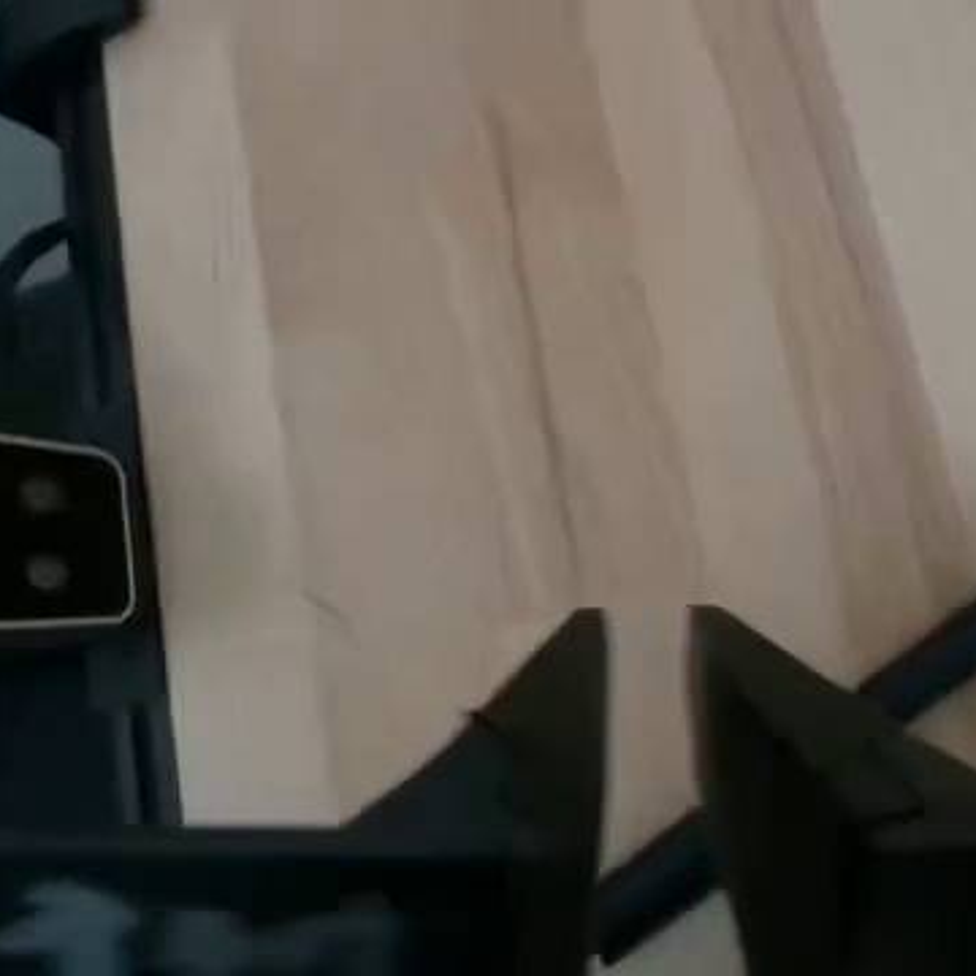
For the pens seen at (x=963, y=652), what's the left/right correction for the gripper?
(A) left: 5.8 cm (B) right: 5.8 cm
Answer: (B)
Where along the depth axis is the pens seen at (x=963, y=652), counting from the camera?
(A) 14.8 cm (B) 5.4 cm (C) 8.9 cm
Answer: (A)
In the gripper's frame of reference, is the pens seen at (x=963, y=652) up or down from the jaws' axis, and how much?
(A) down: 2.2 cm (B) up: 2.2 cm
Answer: (A)
